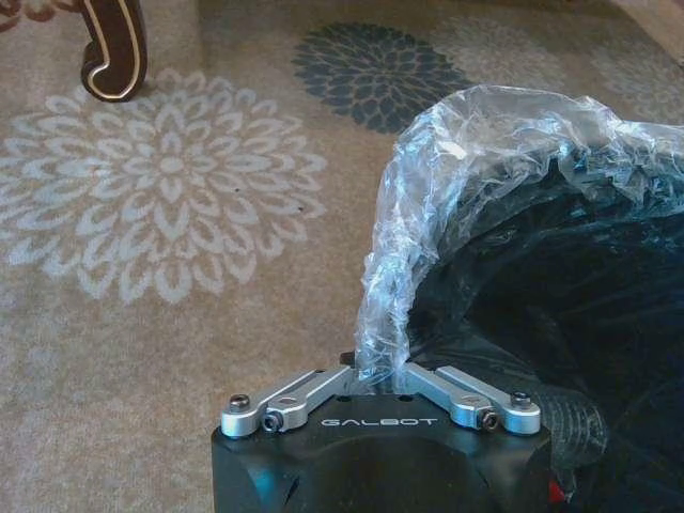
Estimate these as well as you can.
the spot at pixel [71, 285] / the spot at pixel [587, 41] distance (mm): 1341
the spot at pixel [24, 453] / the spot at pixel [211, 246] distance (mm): 281
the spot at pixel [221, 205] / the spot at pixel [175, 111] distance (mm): 205
